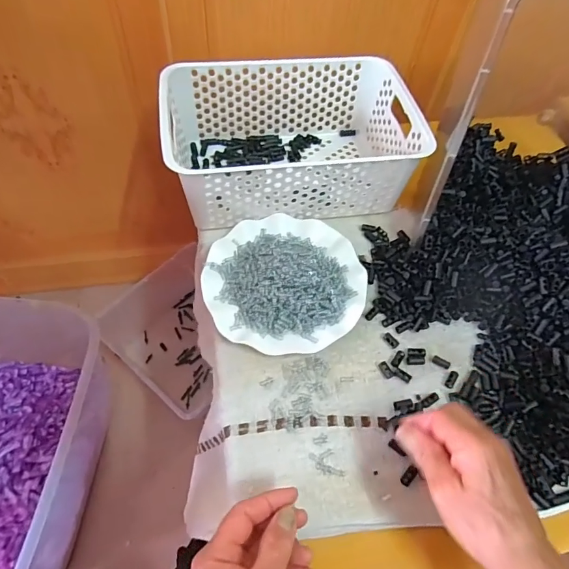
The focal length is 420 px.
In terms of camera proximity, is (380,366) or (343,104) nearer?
(380,366)

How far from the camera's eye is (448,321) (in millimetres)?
475

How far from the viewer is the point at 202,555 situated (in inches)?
11.68

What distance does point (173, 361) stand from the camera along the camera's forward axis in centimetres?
95.9

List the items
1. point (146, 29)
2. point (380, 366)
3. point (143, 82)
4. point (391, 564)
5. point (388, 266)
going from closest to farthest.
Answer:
point (391, 564) → point (380, 366) → point (388, 266) → point (146, 29) → point (143, 82)

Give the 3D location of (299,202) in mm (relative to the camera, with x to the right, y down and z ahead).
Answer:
(18, -103, 518)

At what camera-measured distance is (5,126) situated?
65.3cm

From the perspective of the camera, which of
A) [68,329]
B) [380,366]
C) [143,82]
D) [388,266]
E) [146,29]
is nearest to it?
[380,366]

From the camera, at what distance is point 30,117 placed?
638 mm

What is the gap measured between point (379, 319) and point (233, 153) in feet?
1.049

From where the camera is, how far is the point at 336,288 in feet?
1.512

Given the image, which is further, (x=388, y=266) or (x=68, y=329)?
(x=68, y=329)

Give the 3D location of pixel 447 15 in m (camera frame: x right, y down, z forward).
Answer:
(0.243, -0.401, 0.620)

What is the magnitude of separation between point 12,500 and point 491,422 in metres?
0.762

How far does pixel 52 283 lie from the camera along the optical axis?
3.559 feet

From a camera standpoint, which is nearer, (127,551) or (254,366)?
(254,366)

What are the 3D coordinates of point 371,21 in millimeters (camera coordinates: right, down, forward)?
(128, -388, 614)

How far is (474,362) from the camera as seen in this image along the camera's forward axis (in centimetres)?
45.5

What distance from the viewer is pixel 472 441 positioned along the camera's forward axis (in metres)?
0.301

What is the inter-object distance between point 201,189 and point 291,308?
0.165 meters

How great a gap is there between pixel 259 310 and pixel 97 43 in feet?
1.444

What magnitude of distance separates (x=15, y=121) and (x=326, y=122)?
479 millimetres

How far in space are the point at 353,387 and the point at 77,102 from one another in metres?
0.583
